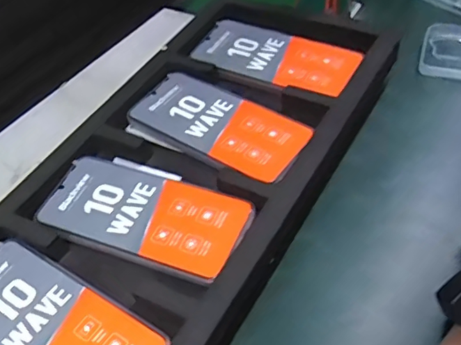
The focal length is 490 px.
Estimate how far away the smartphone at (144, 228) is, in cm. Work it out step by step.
Opposite edges: (54, 190), (236, 245)
True size parallel to the image plane: about 15.5 cm
Apparent size = sqrt((236 - 54)^2 + (245 - 190)^2) = 190 px
Distance from the camera = focal length * true size / apparent size = 490 * 15.5 / 190 = 40.0 cm
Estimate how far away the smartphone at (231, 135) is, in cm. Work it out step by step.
Opposite edges: (143, 97), (296, 157)
True size parallel to the image plane: about 15.1 cm
Apparent size = sqrt((296 - 143)^2 + (157 - 97)^2) = 164 px
Distance from the camera = focal length * true size / apparent size = 490 * 15.1 / 164 = 45.1 cm
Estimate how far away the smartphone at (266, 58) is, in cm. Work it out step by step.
Opposite edges: (203, 40), (352, 77)
True size parallel to the image plane: about 15.6 cm
Apparent size = sqrt((352 - 203)^2 + (77 - 40)^2) = 154 px
Distance from the camera = focal length * true size / apparent size = 490 * 15.6 / 154 = 49.6 cm
